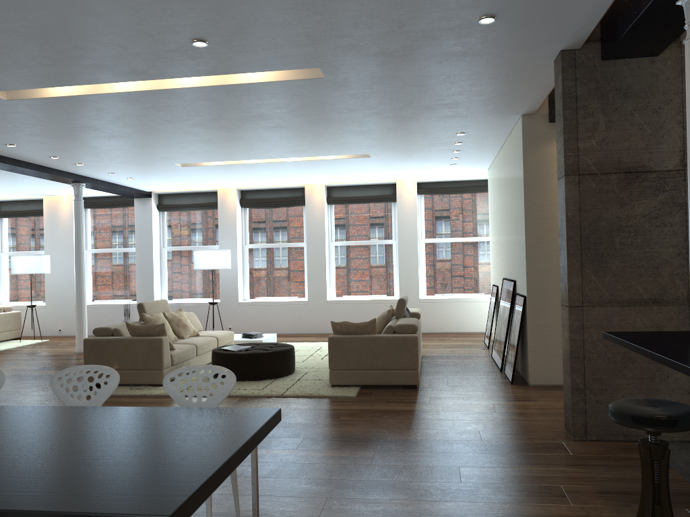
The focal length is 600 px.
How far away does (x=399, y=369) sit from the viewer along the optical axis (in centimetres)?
657

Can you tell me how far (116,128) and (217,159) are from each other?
2257 mm

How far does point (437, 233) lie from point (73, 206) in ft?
25.4

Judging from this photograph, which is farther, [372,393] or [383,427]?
[372,393]

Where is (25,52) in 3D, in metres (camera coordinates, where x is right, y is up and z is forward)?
(-2.32, 1.50, 4.35)

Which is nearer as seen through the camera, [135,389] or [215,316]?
[135,389]

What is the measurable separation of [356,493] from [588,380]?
2073mm

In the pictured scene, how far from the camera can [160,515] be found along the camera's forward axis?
1.61 metres

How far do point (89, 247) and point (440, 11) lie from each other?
11261mm

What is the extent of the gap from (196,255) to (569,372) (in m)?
8.01

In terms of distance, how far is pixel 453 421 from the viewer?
5.21 metres

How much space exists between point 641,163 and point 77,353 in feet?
29.9

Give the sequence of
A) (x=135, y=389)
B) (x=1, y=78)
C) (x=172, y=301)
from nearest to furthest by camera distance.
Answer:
1. (x=1, y=78)
2. (x=135, y=389)
3. (x=172, y=301)

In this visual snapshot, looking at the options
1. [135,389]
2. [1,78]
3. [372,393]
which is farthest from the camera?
[135,389]

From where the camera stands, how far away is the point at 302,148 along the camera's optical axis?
819cm

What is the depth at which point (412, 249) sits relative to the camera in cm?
1175

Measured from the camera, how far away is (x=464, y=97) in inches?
231

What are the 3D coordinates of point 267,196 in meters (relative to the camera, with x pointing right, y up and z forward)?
(-1.63, 1.29, 12.48)

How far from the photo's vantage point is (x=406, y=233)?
1177 centimetres

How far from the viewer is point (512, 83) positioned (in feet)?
17.8

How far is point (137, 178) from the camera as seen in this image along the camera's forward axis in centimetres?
1047

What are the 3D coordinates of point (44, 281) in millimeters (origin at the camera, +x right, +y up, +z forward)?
(-6649, -515, 13235)

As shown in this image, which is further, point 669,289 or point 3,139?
point 3,139
